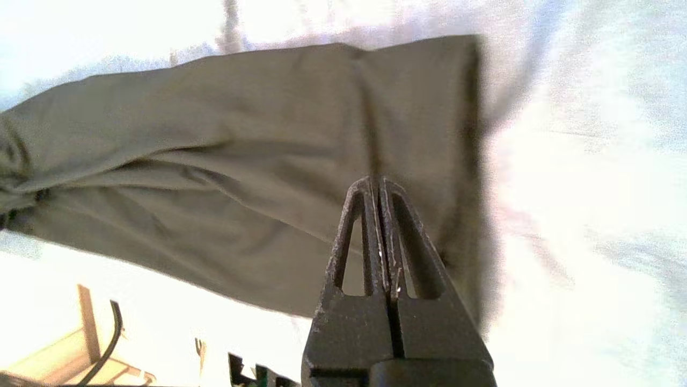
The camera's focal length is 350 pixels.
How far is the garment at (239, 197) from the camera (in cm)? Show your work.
Real span: about 20.6 cm
Edges: (238, 54), (241, 300)
Span in pixels = sqrt((241 - 238)^2 + (300 - 54)^2) = 246 px
Depth = focal length * real span / span in pixels = 350 * 20.6 / 246 = 29.3 cm
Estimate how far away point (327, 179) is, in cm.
24.4
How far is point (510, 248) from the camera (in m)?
0.220
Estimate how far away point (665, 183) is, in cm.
17.8
